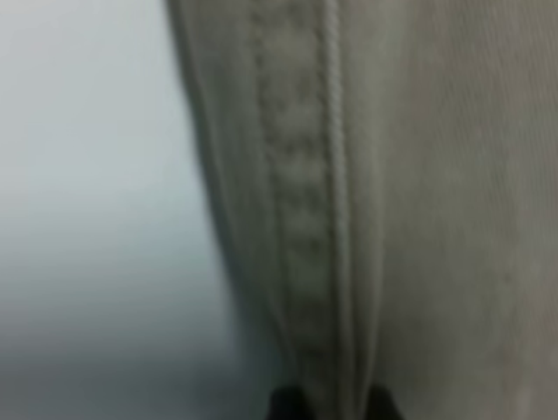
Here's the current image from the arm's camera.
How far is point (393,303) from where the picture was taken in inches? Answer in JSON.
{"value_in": 4.6}
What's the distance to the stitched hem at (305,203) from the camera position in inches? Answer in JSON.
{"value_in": 4.2}
